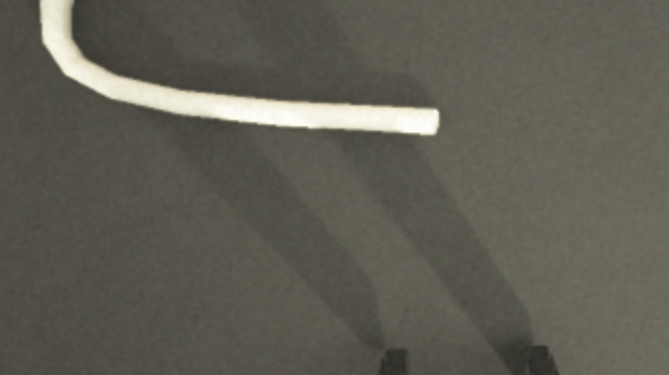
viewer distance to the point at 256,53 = 119 millimetres
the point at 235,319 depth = 140 millimetres
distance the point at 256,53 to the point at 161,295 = 74 millimetres
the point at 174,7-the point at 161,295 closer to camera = the point at 174,7
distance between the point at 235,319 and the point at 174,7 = 82 millimetres
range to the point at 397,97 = 108 millimetres
